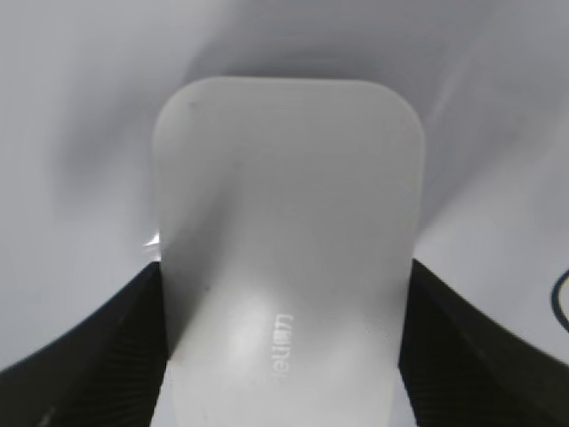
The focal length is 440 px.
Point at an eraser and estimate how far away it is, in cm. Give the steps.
Pixel: (284, 205)
Opposite edges: (161, 252), (411, 252)
Apparent span = 411 − 161 = 250 px
Actual span ≈ 6.0 cm
Depth = focal length × actual span ÷ apparent span = 440 × 6.0 ÷ 250 = 10.6 cm
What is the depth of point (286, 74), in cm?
13.1
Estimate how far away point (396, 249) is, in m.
0.104
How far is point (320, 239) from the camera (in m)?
0.103
